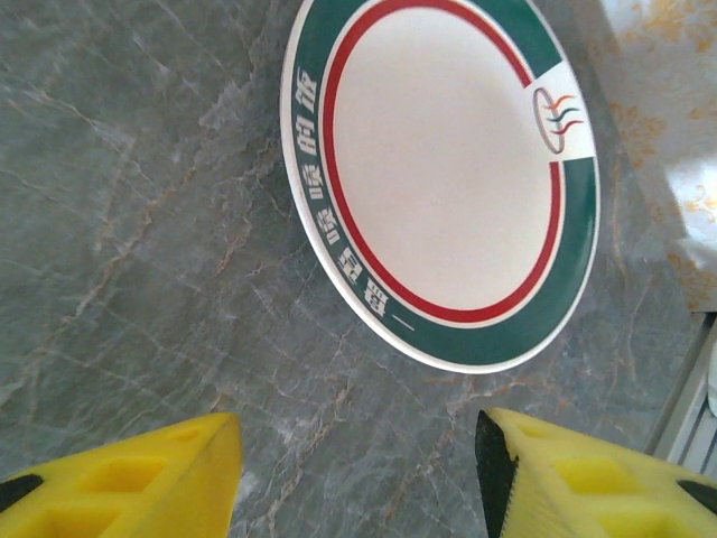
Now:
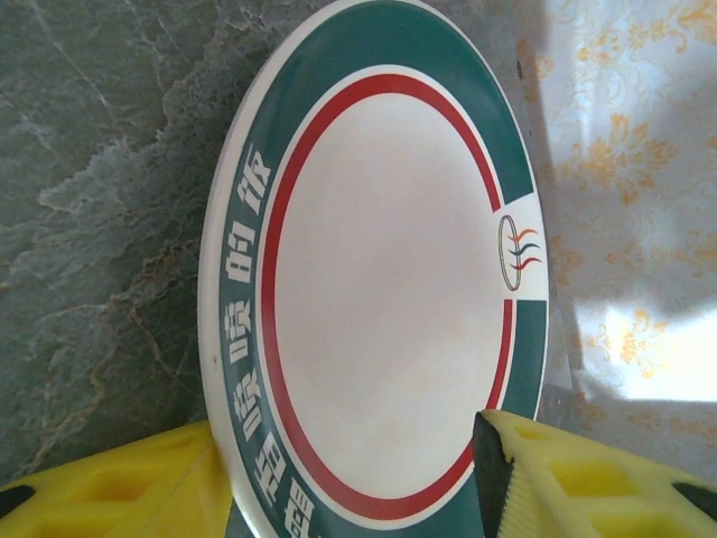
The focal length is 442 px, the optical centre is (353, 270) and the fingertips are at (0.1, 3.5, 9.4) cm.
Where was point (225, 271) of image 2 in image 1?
[298, 145]
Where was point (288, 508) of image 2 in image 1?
[367, 291]
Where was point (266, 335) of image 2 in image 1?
[334, 186]
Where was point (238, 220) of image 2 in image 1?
[300, 115]
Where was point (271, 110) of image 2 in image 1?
[309, 41]
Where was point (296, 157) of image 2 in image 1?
[334, 71]
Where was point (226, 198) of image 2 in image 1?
[289, 102]
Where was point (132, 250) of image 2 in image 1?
[250, 146]
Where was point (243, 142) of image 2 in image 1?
[295, 64]
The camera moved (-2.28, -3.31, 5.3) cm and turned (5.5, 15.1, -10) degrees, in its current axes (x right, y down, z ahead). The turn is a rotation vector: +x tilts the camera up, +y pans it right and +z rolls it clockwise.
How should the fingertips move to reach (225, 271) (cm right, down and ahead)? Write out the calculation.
Match in image 1: (298, 145)
Lens distortion: small
Without the rotation = (298, 145) rotated by (-5.5, -15.1, 10) degrees = (197, 165)
Shift in y = 165 − 271 = -106 px
Pixels from centre = 165 − 270 = -105 px
Depth = (focal length × move down − pixels from centre × move ahead) / shift = (442 × (-3.31) − (-105) × 5.3) / (-106) = (-1463.02 − (-556.5)) / (-106) = -906.52 / (-106) = 8.6 cm
Right of the camera = (x − centre x) × depth / focal length = (225 − 353) × 8.6 / 442 = -2.5 cm
Down from the camera = (y − centre y) × depth / focal length = (271 − 270) × 8.6 / 442 = 0.0 cm
From the fingertips = (right, down, depth) − fingertips = (-2.5, 0.0, 8.6) − (0.1, 3.5, 9.4) = (-2.6, -3.5, -0.8) cm
Between the fingers? no
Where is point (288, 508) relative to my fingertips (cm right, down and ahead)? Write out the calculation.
Match in image 1: (367, 291)
Lens distortion: small
Without the rotation = (367, 291) rotated by (-5.5, -15.1, 10) degrees = (241, 327)
Shift in y = 327 − 508 = -181 px
Pixels from centre = 327 − 270 = 57 px
Depth = (focal length × move down − pixels from centre × move ahead) / shift = (442 × (-3.31) − 57 × 5.3) / (-181) = (-1463.02 − 302.1) / (-181) = -1765.12 / (-181) = 9.8 cm
Right of the camera = (x − centre x) × depth / focal length = (288 − 353) × 9.8 / 442 = -1.4 cm
Down from the camera = (y − centre y) × depth / focal length = (508 − 270) × 9.8 / 442 = 5.3 cm
From the fingertips = (right, down, depth) − fingertips = (-1.4, 5.3, 9.8) − (0.1, 3.5, 9.4) = (-1.5, 1.8, 0.4) cm
Between the fingers? maybe
